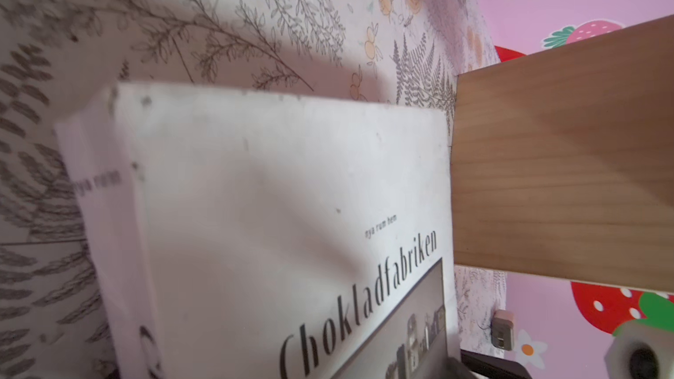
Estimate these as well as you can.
How far does the arm still need to advance before the fingertips are even with the thick white book in centimetres? Answer in JSON.
=> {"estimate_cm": 0.5}
Compute the lateral displacement of the thick white book from the center of the fingertips. Measure in centimetres. Answer in JSON. Use signs: + is right.
=> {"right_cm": -0.6}
In camera terms, does the TCP go up or down to point at the thick white book? Answer in JSON.
=> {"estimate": "up"}
